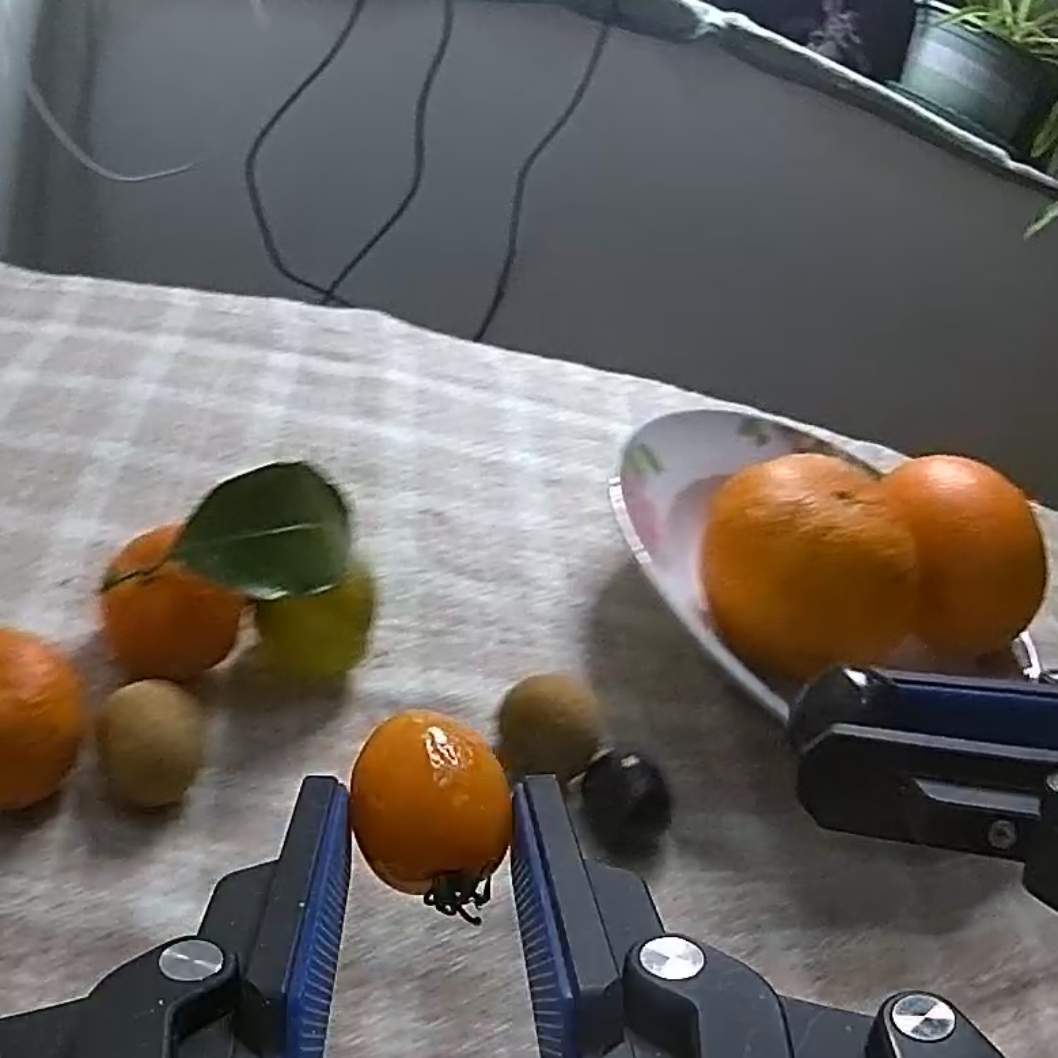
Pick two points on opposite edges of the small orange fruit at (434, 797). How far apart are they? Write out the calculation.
Actual size ~ 2.6 cm
Edges: (397, 889), (464, 724)
Apparent size = sqrt((464 - 397)**2 + (889 - 724)**2) = 178 px
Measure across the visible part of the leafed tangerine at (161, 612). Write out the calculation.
Actual size ~ 3.7 cm
Edges: (112, 556), (212, 670)
Apparent size = sqrt((212 - 112)**2 + (670 - 556)**2) = 152 px
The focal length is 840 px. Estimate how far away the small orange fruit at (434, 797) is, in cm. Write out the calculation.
Depth = focal length * actual size / apparent size = 840 * 2.6 / 178 = 12.3 cm
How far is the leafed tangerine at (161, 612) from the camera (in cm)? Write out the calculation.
Depth = focal length * actual size / apparent size = 840 * 3.7 / 152 = 20.4 cm
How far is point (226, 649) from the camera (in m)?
0.20
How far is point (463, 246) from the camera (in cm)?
60.6
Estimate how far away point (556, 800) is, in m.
0.11
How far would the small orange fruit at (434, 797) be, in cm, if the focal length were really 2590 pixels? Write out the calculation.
Depth = focal length * actual size / apparent size = 2590 * 2.6 / 178 = 37.8 cm
